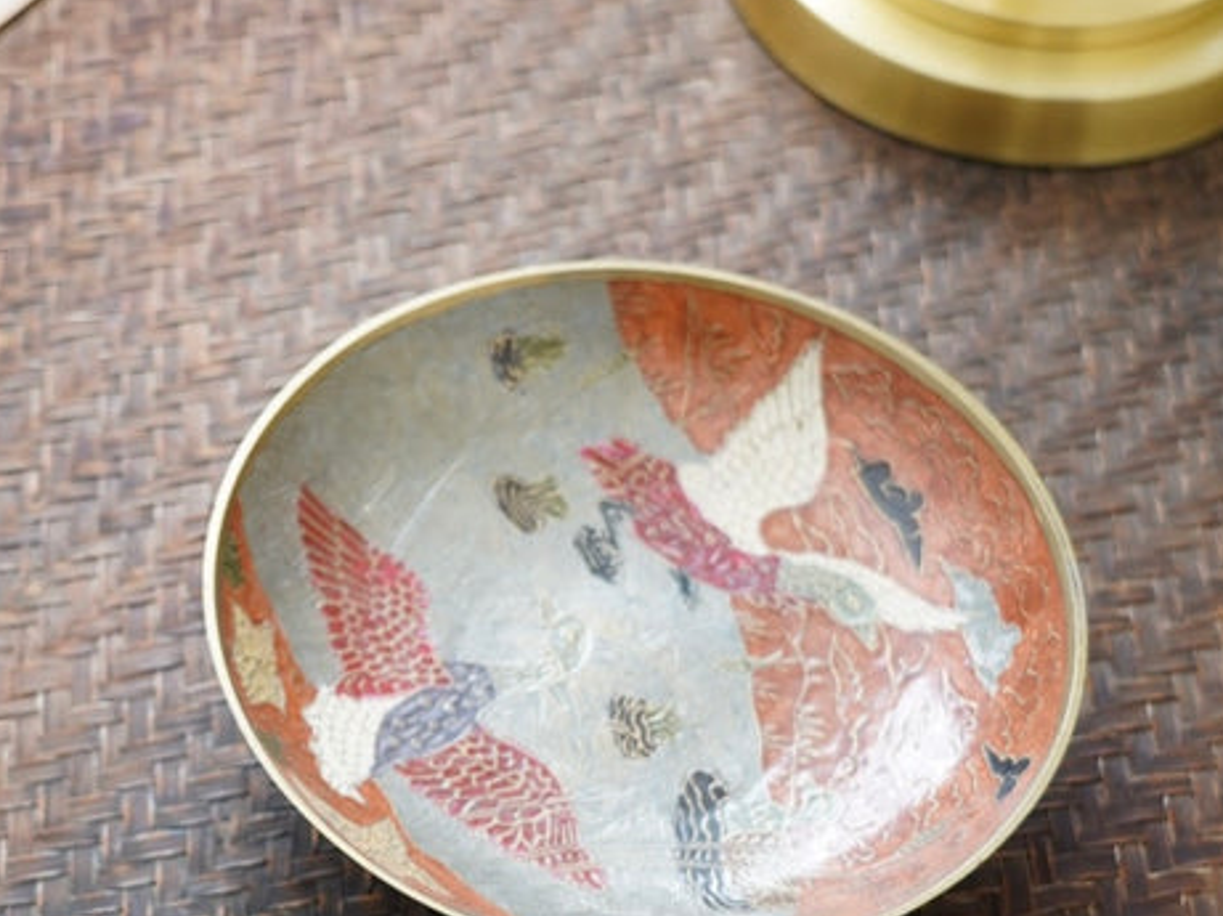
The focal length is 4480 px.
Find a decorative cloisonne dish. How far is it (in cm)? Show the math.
Position in the image: (645, 614)
Edges: (213, 540), (1078, 683)
Size in pixels = sqrt((1078 - 213)**2 + (683 - 540)**2) = 877 px
Real size ~ 18.1 cm
Distance = focal length * real size / size in pixels = 4480 * 18.1 / 877 = 92.5 cm
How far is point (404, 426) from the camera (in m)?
0.943
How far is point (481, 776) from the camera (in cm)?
91.4
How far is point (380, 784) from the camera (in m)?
0.907
